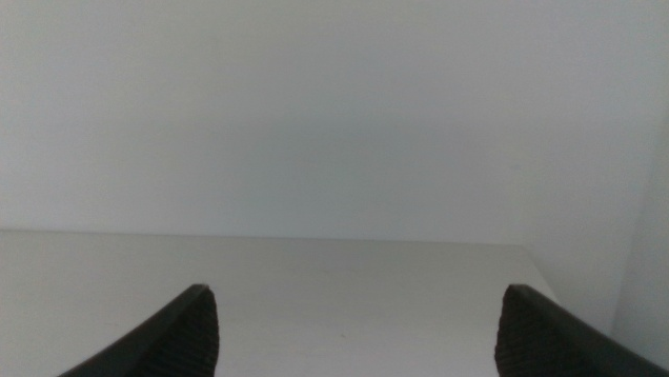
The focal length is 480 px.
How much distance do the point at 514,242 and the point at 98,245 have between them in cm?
55.4

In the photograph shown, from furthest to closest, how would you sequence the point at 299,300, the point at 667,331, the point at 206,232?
the point at 206,232
the point at 667,331
the point at 299,300

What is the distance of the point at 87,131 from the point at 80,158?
0.043 meters

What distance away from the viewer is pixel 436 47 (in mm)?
578

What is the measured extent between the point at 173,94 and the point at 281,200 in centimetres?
19.9

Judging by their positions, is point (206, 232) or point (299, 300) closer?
point (299, 300)

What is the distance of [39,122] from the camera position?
65.2cm

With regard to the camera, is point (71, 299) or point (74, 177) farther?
point (74, 177)

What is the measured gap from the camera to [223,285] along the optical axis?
541 mm

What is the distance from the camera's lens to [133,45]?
1.986ft

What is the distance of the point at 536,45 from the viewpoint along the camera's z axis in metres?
0.570

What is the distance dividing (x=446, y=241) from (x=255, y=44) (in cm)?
36.3

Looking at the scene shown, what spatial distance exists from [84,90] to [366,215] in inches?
16.14

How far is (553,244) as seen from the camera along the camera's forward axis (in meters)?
0.644

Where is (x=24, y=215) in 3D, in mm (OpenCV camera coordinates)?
(-456, 40, 704)

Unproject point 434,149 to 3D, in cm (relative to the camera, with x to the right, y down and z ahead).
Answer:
(13.0, -5.1, 61.7)

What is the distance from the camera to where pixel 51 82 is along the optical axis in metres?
0.630

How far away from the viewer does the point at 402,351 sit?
43.7cm

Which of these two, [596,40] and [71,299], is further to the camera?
[596,40]

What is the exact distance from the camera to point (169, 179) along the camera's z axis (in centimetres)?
66.4

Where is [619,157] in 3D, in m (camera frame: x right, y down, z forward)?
(0.357, -0.039, 0.601)

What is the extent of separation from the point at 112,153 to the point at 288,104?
0.258m

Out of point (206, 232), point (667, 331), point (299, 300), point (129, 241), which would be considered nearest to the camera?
point (299, 300)
